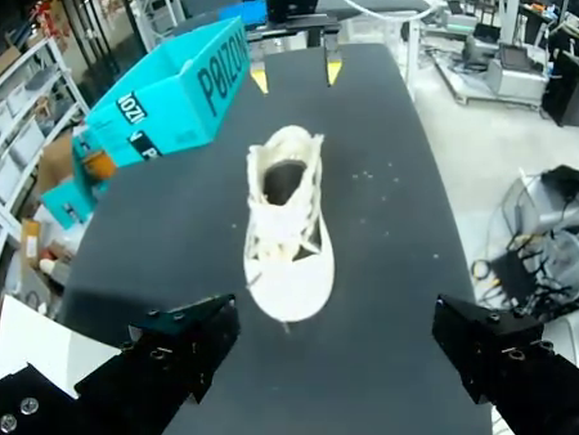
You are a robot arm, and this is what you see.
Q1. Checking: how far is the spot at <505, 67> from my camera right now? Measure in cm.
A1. 119.5 cm

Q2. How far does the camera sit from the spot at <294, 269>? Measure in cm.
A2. 25.3 cm

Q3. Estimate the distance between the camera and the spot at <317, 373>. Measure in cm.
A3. 24.2 cm

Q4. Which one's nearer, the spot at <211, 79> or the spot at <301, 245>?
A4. the spot at <301, 245>

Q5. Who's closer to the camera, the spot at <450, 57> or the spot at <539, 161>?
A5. the spot at <539, 161>

